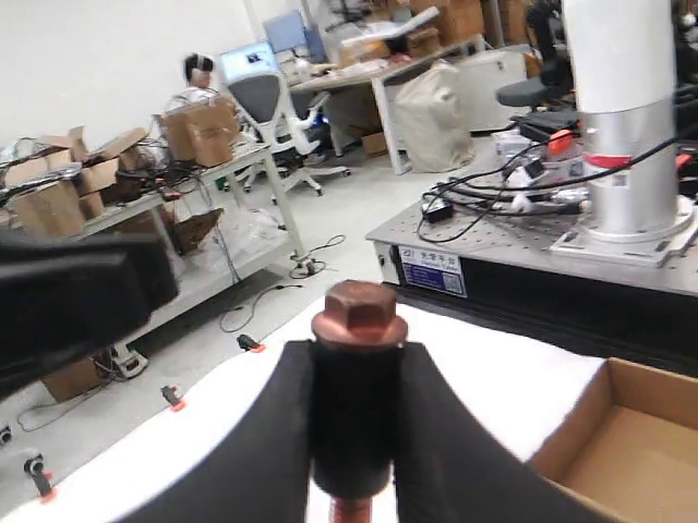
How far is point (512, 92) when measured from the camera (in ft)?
12.164

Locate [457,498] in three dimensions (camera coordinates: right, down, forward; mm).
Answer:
(13, 33, 68)

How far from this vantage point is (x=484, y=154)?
393.0 cm

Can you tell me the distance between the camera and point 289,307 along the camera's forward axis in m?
2.629

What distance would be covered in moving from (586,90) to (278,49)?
486.1 cm

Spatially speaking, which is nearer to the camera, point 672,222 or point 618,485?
point 618,485

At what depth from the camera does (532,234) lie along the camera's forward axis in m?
0.729

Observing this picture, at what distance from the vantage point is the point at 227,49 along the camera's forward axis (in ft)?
15.587

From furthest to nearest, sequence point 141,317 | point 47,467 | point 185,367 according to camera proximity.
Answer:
point 185,367
point 47,467
point 141,317

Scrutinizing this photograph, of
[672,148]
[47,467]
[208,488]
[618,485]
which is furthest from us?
[47,467]

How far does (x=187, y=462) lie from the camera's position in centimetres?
60.6

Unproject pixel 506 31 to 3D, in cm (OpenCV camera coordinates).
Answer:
(141.4, -189.5, 491.5)

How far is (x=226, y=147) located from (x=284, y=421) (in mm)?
2700

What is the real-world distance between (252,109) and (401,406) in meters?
4.079

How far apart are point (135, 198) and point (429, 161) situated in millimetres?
2162

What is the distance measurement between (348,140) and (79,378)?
3.358 metres

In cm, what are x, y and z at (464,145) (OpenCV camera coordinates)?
(81.4, -66.9, 388.9)

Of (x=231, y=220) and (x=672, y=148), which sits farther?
(x=231, y=220)

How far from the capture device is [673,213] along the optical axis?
623 millimetres

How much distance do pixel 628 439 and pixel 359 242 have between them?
267.4cm

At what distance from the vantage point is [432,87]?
12.491 feet

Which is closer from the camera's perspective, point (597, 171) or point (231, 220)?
point (597, 171)

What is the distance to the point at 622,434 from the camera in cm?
46.5
